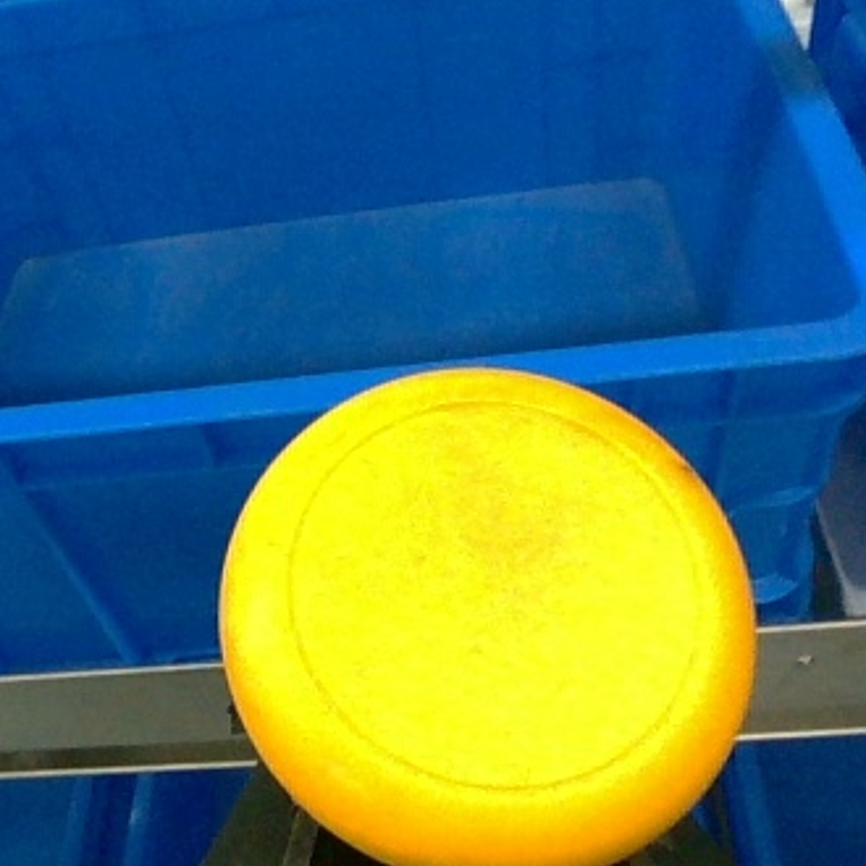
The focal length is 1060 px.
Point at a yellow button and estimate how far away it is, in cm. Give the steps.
Pixel: (492, 615)
Endpoints: (221, 628), (754, 628)
Apparent size = 754 - 221 = 533 px
True size ≈ 3.6 cm
Distance = focal length × true size / apparent size = 1060 × 3.6 / 533 = 7.2 cm
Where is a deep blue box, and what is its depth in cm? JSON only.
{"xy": [87, 234], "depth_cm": 64.3}
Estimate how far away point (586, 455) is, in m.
0.074
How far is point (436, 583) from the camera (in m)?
0.070
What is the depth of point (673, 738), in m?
0.067
